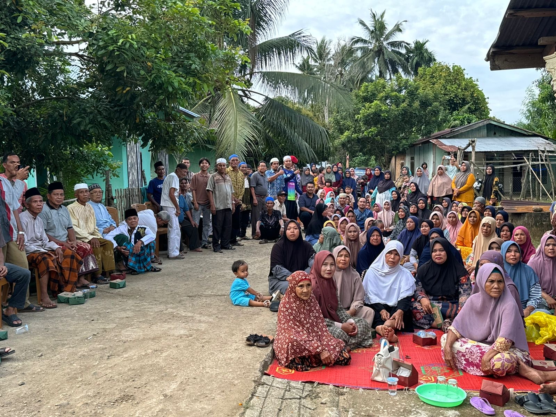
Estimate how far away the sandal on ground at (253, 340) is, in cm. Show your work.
Edges: (246, 344), (258, 334)
Physical span ≈ 13.8 cm
Span in pixels = √((258 − 246)² + (344 − 334)²) = 16 px
Focal length ≈ 470 px
Depth = focal length × physical span / span in pixels = 470 × 13.8 / 16 = 405.4 cm
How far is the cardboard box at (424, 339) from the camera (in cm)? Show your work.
Edges: (412, 338), (437, 338)
Physical span ≈ 24.3 cm
Span in pixels = 437 − 412 = 25 px
Depth = focal length × physical span / span in pixels = 470 × 24.3 / 25 = 456.8 cm
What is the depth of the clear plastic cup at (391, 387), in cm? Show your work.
Edges: (392, 376), (391, 395)
Physical span ≈ 14.9 cm
Span in pixels = √((392 − 391)² + (395 − 376)²) = 19 px
Depth = focal length × physical span / span in pixels = 470 × 14.9 / 19 = 368.6 cm
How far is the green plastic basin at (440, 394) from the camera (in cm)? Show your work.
Edges: (415, 390), (466, 396)
Physical span ≈ 38.4 cm
Span in pixels = √((466 − 415)² + (396 − 390)²) = 51 px
Depth = focal length × physical span / span in pixels = 470 × 38.4 / 51 = 353.9 cm
